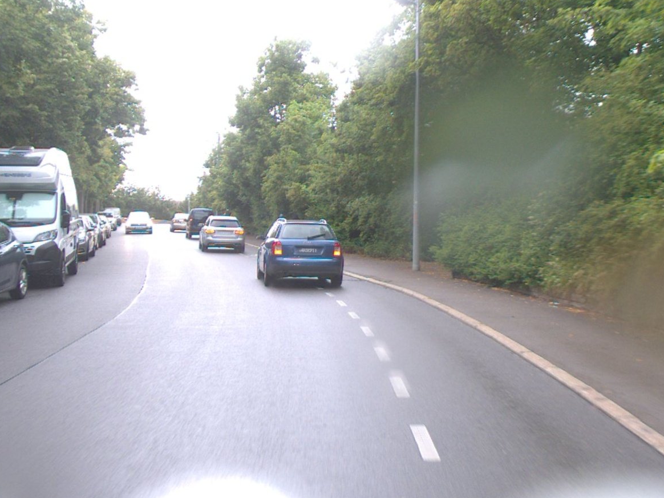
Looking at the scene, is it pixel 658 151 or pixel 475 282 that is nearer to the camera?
pixel 658 151

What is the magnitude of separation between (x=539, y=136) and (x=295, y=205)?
64.4ft

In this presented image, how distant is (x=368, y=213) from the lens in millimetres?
34963

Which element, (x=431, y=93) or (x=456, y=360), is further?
(x=431, y=93)

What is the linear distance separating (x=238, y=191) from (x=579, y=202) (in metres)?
50.0

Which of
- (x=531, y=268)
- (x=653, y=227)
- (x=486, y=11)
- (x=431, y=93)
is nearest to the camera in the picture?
(x=653, y=227)

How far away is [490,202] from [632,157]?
858cm

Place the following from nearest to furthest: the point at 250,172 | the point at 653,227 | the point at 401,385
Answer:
the point at 401,385
the point at 653,227
the point at 250,172

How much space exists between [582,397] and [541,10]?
1582cm

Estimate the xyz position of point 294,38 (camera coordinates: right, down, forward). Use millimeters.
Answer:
(-2207, -11668, 53454)

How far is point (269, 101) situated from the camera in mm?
52527

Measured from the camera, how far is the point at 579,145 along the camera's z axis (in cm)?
1404

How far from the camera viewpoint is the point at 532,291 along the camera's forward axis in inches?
687

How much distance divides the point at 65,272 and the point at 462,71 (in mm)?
12387

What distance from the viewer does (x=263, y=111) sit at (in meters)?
52.2

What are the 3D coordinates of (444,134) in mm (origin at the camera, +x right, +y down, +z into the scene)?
(3355, -3272, 27347)

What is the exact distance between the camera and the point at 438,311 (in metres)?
14.8

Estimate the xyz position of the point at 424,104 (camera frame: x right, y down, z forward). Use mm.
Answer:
(2724, -4035, 26819)

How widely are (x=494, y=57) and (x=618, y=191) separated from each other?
11.4m

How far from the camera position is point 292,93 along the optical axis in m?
50.6

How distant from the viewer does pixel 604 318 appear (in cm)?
1336

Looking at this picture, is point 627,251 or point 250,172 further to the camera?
point 250,172

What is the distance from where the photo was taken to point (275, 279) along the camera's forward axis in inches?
777
